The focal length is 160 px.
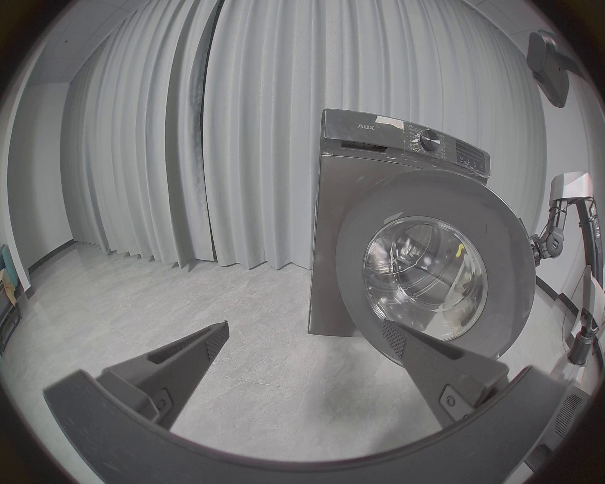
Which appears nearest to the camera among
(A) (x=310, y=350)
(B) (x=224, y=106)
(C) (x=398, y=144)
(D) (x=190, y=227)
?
(C) (x=398, y=144)

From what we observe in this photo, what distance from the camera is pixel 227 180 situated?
3.104 ft

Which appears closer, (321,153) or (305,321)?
(321,153)

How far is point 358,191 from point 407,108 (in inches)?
32.88

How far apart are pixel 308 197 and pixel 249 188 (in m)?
0.368

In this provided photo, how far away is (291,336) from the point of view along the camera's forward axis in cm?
66.9

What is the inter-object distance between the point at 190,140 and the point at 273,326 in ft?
3.763

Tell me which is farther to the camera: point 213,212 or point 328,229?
point 213,212

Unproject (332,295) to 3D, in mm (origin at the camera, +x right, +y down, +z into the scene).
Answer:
(108, 191, 560)

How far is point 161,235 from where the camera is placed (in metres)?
0.908

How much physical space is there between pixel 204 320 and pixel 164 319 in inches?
9.33

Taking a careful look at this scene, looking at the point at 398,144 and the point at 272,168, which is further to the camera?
the point at 272,168

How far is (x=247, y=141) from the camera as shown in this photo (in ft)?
2.747

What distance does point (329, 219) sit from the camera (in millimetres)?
456

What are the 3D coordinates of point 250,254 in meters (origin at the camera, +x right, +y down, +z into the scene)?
(-0.356, 0.088, 1.106)

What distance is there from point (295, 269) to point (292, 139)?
2.819 ft

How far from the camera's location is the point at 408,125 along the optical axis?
329mm

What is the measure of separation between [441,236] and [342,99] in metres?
0.840

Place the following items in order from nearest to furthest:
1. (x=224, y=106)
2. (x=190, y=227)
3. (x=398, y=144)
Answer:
1. (x=398, y=144)
2. (x=224, y=106)
3. (x=190, y=227)

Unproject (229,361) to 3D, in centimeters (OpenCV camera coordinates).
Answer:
(-28.7, 47.4, 53.0)

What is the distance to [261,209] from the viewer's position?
1049 mm

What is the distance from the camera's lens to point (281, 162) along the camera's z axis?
35.08 inches

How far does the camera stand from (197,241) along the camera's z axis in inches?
42.25
